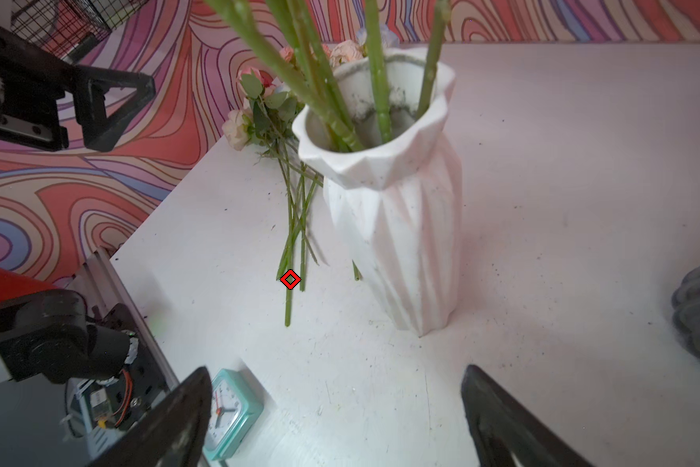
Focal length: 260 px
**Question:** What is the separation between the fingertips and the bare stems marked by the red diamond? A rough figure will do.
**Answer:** 0.28 meters

